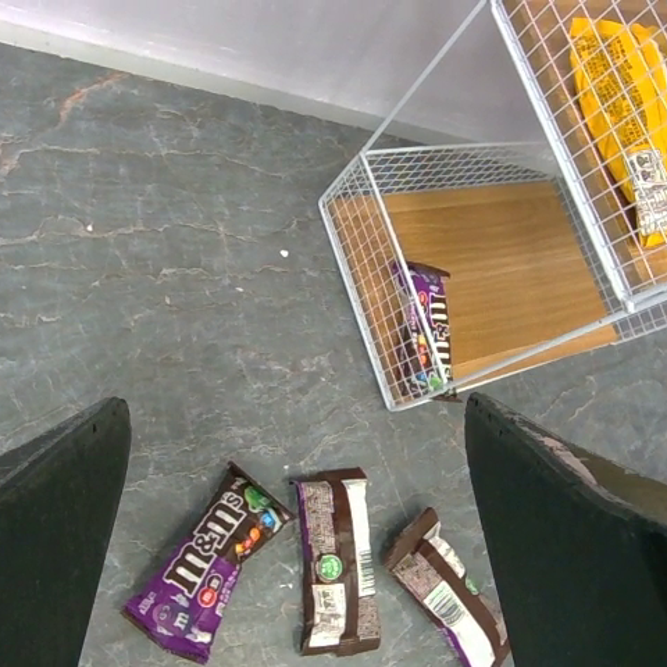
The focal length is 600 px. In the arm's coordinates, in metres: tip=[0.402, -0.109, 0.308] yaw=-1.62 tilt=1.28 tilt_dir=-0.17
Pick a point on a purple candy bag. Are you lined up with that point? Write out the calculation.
Purple candy bag: at (177, 610)
Going straight down, the gripper lands at: (133, 513)
Gap right in the picture ≈ 0.029 m
Gap up in the picture ≈ -0.060 m
Picture right, in the arm's axes = (cos(yaw), sin(yaw)) = (cos(-1.62), sin(-1.62)) = (-0.049, -0.999)
Picture up, in the arm's axes = (-sin(yaw), cos(yaw)) = (0.999, -0.049)
Move = gap right × picture right + gap up × picture up = 0.029 × (-0.049, -0.999) + (-0.060) × (0.999, -0.049) = (-0.061, -0.026) m
Goal = tip + move = (0.402, -0.109) + (-0.061, -0.026) = (0.341, -0.135) m
Length of the move = √((-0.061)² + (-0.026)²) = 0.066 m
Lined up (within 0.02 m)? 0.066 ≥ 0.02, so no
